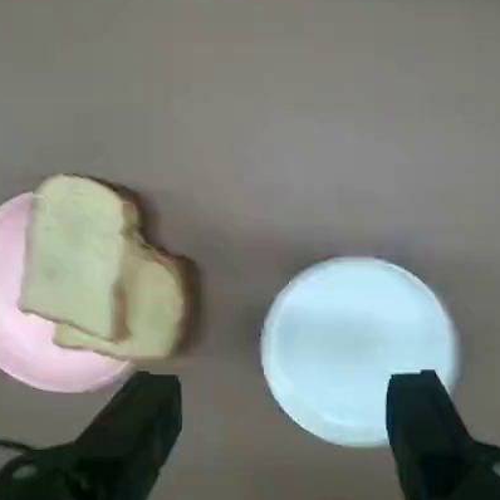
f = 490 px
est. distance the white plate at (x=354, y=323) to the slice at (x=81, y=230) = 0.275 meters.
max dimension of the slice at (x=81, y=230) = 0.139 meters.
